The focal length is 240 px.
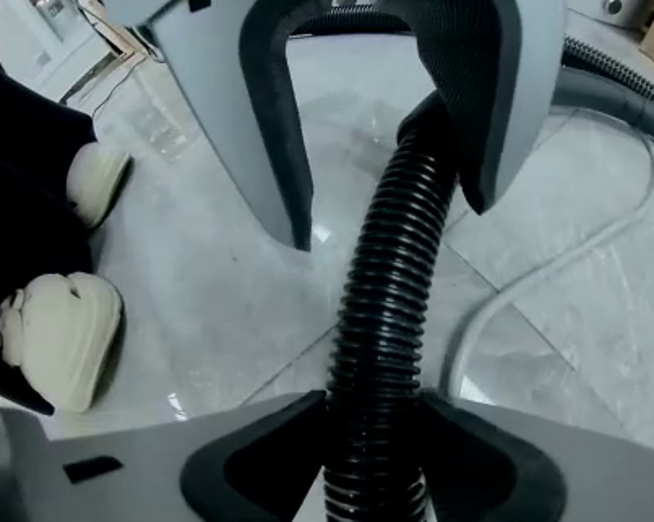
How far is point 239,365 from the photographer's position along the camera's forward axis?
0.148 m

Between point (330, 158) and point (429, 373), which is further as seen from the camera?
point (330, 158)

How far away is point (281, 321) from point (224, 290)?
0.052m

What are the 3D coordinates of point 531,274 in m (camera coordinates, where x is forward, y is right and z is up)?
(0.115, 0.121, -0.008)

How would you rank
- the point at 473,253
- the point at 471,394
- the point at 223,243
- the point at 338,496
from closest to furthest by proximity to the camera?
the point at 338,496
the point at 471,394
the point at 473,253
the point at 223,243

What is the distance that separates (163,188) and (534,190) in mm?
349

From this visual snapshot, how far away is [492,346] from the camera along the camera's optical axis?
10.9 centimetres

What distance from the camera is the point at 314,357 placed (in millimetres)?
136

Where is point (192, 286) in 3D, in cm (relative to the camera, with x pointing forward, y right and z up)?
(18.3, -10.5, -1.9)

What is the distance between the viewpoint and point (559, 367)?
9.1 cm

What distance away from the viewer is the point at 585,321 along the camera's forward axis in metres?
0.094

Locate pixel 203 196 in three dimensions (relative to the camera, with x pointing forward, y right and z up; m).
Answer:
(0.220, -0.116, 0.059)

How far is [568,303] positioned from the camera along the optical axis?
10.1 centimetres

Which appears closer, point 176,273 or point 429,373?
point 429,373

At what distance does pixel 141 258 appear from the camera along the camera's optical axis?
0.711 feet

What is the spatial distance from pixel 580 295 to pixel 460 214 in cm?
9.4

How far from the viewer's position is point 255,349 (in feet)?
0.488

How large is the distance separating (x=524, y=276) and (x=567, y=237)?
0.154 ft

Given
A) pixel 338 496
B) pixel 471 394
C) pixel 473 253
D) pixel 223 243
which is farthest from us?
pixel 223 243

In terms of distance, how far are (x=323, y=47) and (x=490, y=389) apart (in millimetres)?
433

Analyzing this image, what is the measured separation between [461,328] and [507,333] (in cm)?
2.6

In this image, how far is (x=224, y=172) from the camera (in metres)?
0.225

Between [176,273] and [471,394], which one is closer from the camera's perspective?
[471,394]
